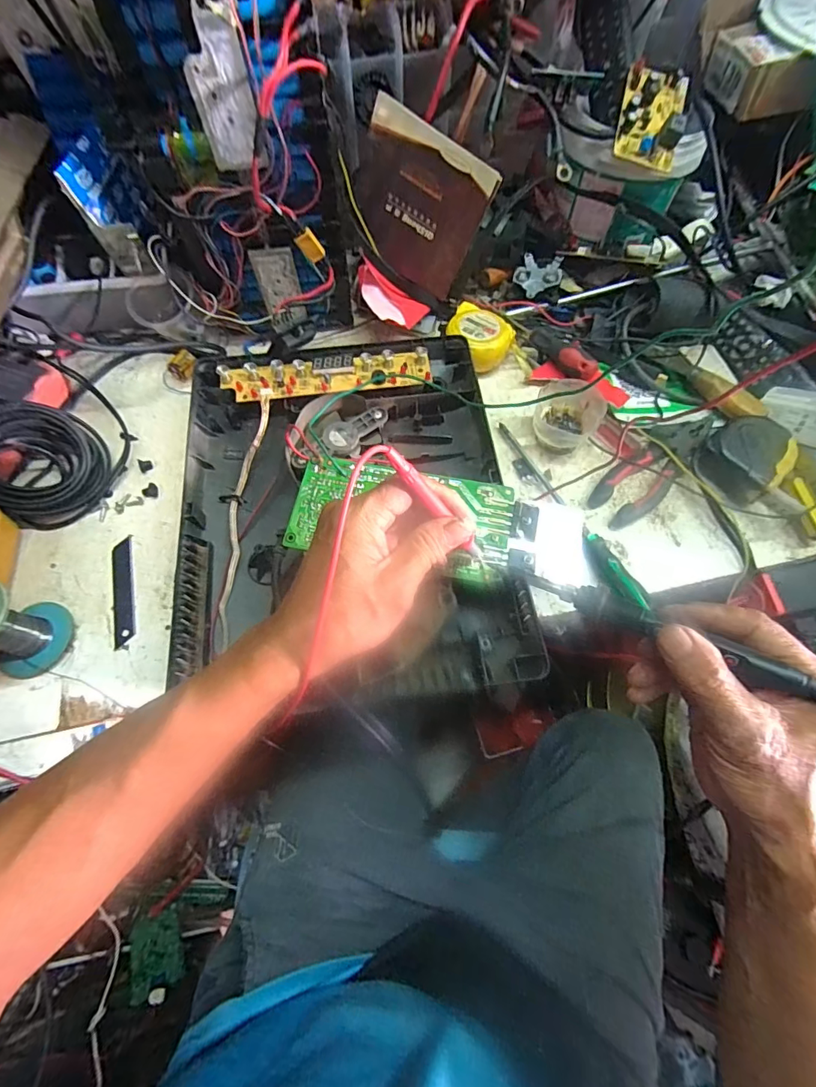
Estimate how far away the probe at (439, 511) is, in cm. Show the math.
Edge pixels: (383, 448), (483, 560)
Real size: about 9.9 cm
Size in pixels = sqrt((483 - 383)^2 + (560 - 448)^2) = 150 px
Focal length: about 460 px
Depth = focal length * real size / size in pixels = 460 * 9.9 / 150 = 30.4 cm
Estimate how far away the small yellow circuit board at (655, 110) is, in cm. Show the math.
Edge pixels: (662, 70), (641, 166)
Real size: about 8.9 cm
Size in pixels = sqrt((662 - 641)^2 + (166 - 70)^2) = 98 px
Depth = focal length * real size / size in pixels = 460 * 8.9 / 98 = 41.8 cm
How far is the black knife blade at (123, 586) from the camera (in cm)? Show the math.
Edge pixels: (122, 540), (125, 648)
Real size: about 9.6 cm
Size in pixels = sqrt((125 - 122)^2 + (648 - 540)^2) = 108 px
Depth = focal length * real size / size in pixels = 460 * 9.6 / 108 = 40.9 cm
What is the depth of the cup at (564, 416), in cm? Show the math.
Edge pixels: (532, 414), (606, 414)
Real size: about 7.2 cm
Size in pixels = 606 - 532 = 74 px
Depth = focal length * real size / size in pixels = 460 * 7.2 / 74 = 44.8 cm
